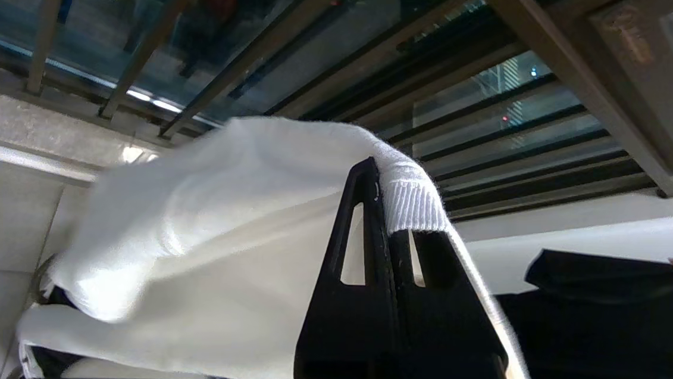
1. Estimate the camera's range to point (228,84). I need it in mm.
693 mm.
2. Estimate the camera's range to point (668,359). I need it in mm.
559 mm.
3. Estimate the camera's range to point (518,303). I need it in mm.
739 mm.
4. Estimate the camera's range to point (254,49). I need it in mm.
602 mm.
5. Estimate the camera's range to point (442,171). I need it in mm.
1016 mm.
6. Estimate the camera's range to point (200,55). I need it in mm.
658 mm.
